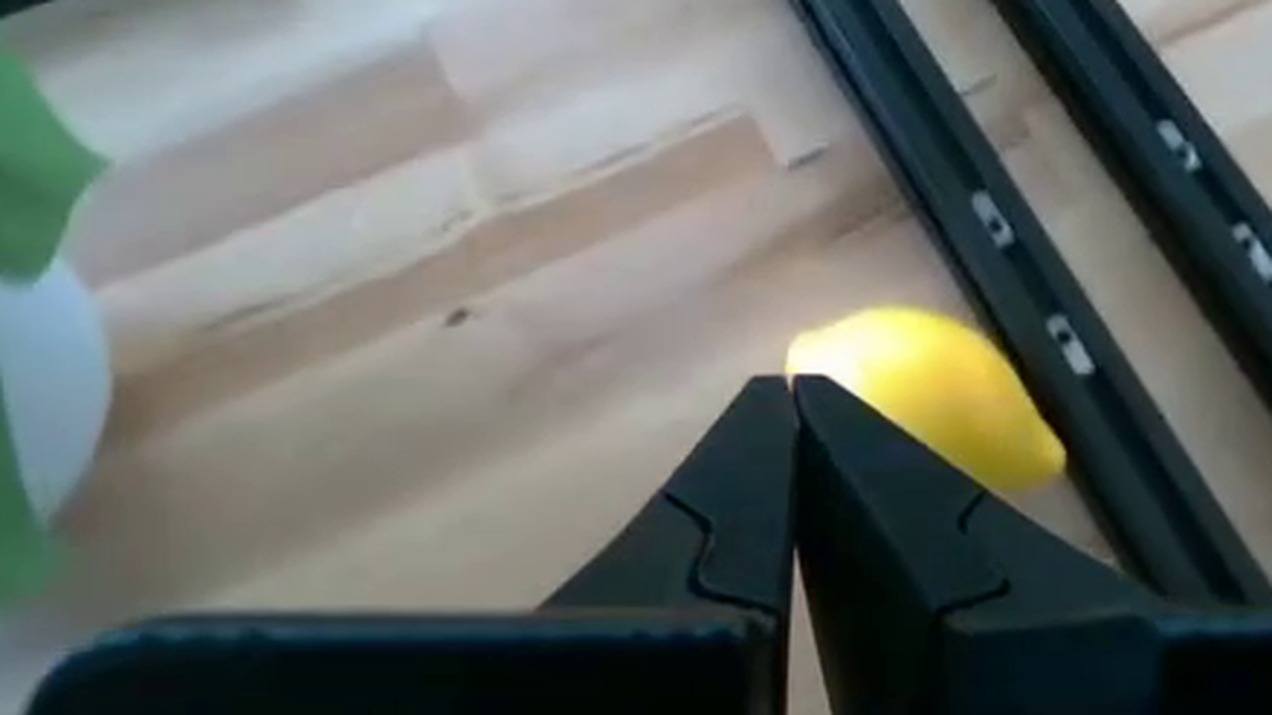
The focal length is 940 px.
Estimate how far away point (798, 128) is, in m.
0.262
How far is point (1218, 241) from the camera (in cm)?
23.1
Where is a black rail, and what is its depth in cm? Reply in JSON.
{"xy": [1015, 227], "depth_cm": 23.1}
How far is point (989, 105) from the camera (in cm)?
26.4
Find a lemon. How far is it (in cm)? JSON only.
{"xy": [928, 392], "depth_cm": 20.4}
